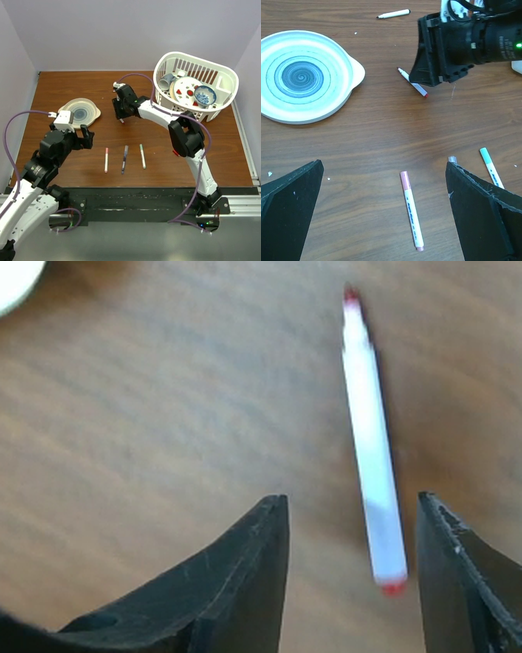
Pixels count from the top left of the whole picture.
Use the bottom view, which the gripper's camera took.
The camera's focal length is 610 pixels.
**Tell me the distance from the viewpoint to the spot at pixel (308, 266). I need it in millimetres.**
170

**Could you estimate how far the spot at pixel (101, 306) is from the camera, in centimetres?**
19.3

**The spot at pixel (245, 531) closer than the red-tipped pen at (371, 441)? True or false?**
True

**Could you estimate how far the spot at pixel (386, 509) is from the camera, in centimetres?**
17.3

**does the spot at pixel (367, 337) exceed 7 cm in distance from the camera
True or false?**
True

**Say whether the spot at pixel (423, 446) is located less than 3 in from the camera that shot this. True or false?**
False

